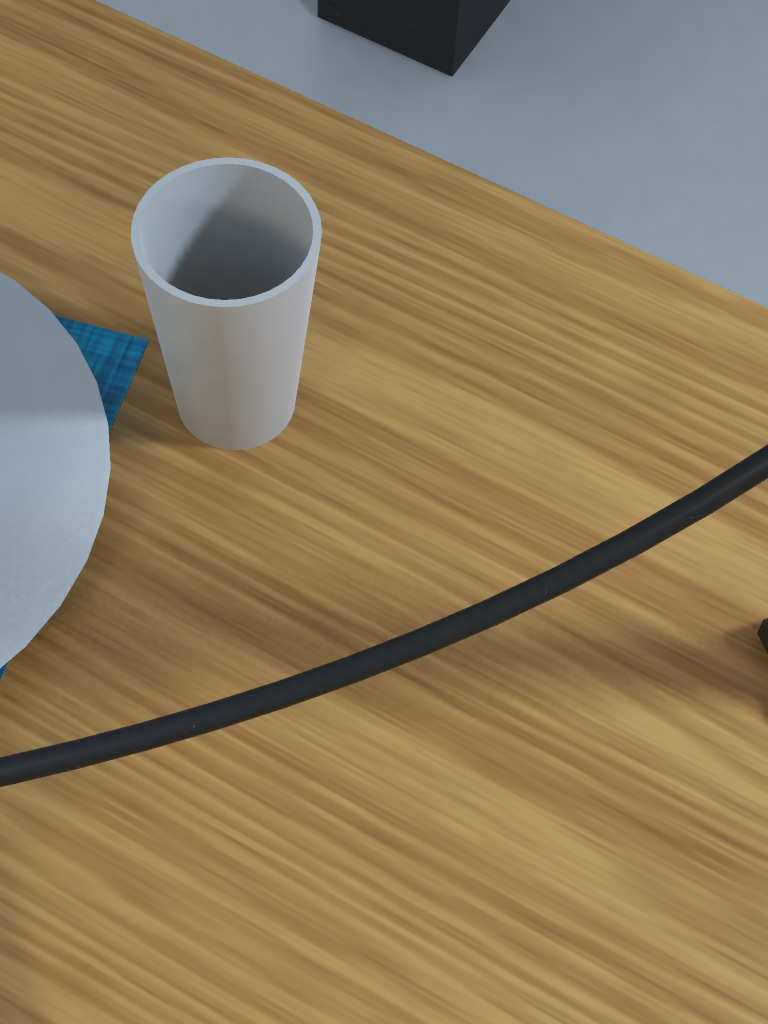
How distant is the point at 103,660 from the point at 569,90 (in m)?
1.304

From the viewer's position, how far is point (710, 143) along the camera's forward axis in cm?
184.8

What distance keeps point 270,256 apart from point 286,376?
4.5 centimetres

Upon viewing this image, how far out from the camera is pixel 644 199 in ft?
5.935

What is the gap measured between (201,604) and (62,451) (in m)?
0.080

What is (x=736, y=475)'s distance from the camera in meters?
0.507

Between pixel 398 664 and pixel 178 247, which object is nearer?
pixel 398 664

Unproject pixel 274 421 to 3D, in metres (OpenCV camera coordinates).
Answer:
(-0.042, -0.035, 0.731)

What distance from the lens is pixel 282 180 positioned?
67.5 cm

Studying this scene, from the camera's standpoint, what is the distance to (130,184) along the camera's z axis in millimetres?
806

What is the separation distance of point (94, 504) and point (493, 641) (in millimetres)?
155

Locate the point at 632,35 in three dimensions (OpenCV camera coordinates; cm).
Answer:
(24.9, -47.8, 191.7)

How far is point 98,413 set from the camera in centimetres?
72.5

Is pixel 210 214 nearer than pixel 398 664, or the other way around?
pixel 398 664

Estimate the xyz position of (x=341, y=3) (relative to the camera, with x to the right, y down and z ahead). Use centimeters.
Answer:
(-4.2, -49.9, 187.6)

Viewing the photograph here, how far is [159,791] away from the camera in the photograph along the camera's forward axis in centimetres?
66.7

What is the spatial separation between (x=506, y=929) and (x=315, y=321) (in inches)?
10.29

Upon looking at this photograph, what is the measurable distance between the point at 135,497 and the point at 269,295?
0.119 metres

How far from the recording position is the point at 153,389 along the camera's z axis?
2.472 feet

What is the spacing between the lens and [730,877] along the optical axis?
65.8 cm
